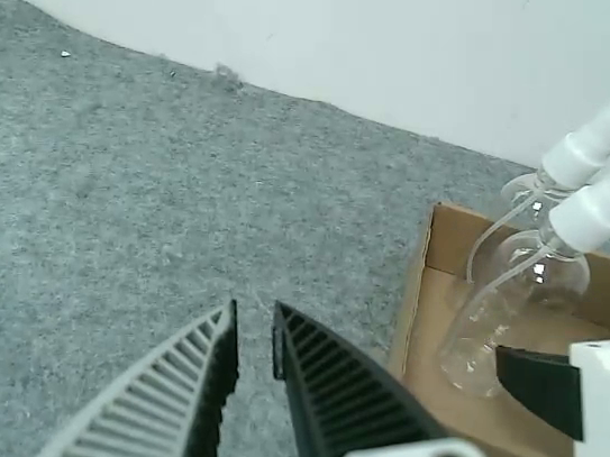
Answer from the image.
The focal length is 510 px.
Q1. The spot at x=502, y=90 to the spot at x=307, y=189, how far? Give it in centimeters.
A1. 20.6 cm

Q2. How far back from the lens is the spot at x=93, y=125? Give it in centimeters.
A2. 40.3 cm

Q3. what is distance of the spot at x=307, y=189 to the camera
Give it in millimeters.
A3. 401 mm

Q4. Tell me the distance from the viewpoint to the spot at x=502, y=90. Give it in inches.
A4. 18.1 in

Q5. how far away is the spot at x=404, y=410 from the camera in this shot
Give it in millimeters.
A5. 98 mm

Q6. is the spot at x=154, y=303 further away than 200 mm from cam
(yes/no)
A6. yes

